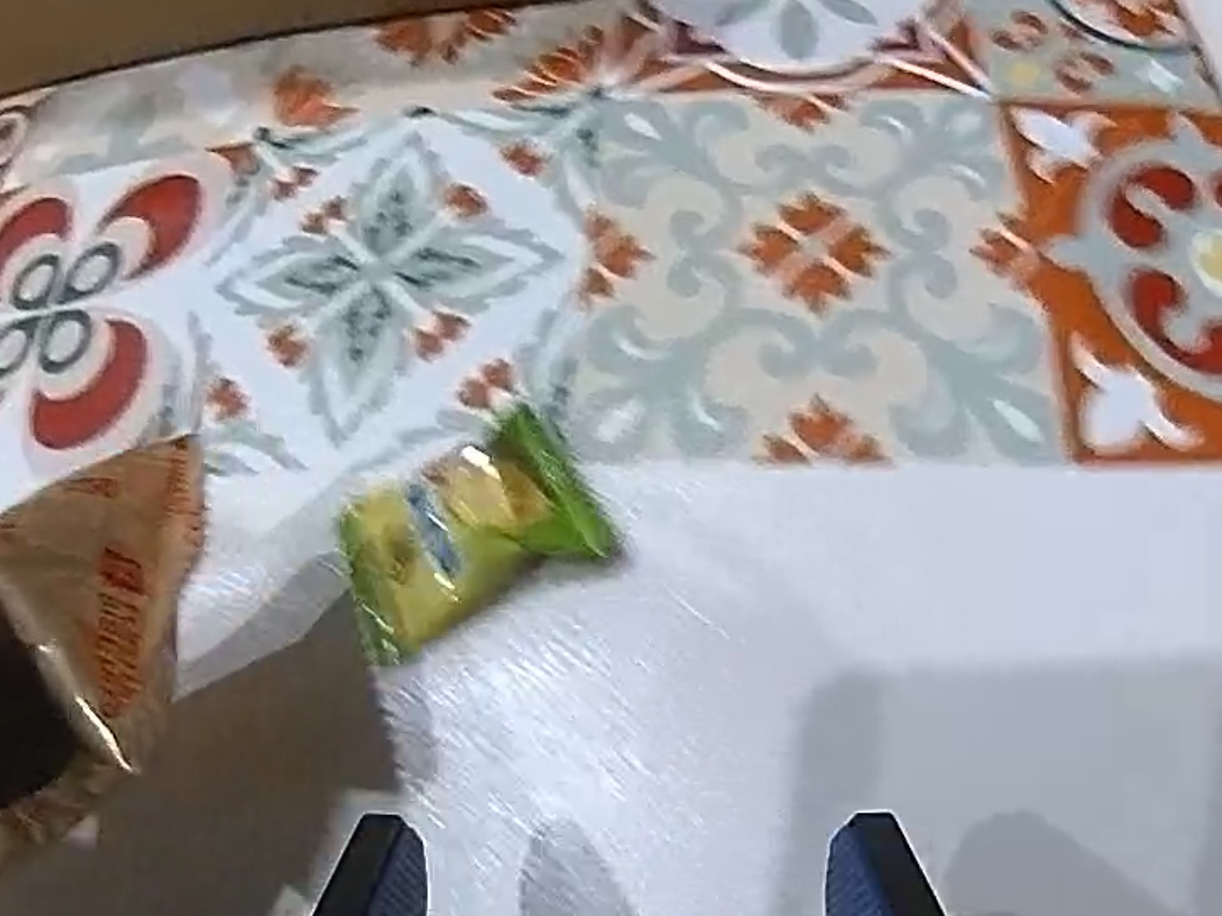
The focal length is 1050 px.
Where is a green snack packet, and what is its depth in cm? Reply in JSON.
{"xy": [436, 543], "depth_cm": 17.6}
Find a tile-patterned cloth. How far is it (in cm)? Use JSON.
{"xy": [886, 161], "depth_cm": 20.9}
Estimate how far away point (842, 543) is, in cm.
17.5
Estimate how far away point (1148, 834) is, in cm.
14.8
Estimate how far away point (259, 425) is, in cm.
20.2
